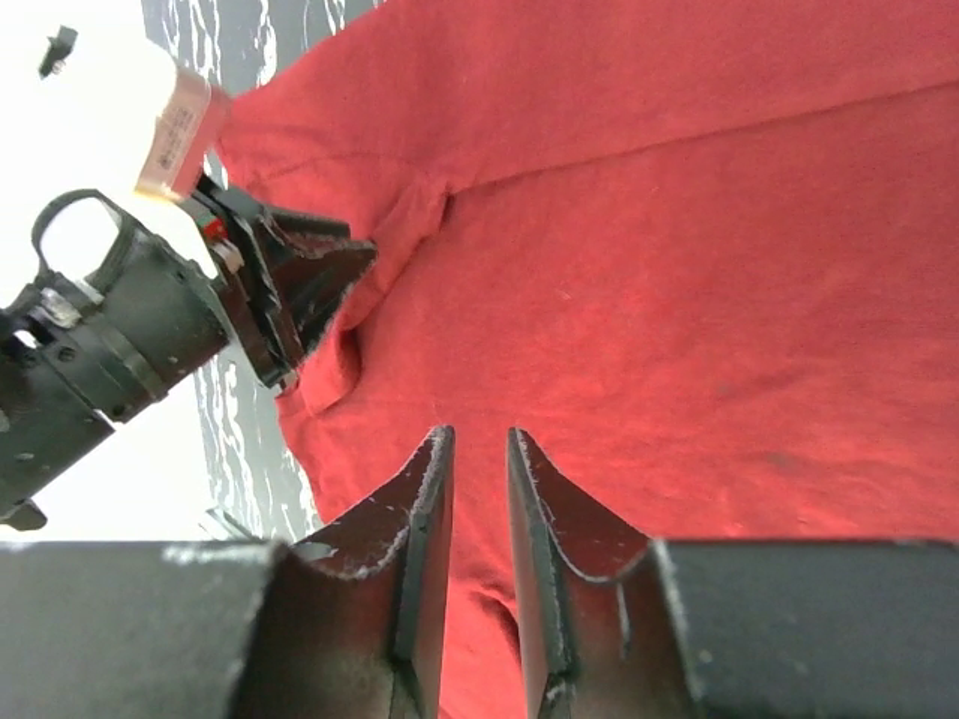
The maroon t-shirt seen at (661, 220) has a depth from the camera of 231 mm.
Measured left/right from the fingertips, the maroon t-shirt sits 72 mm right.
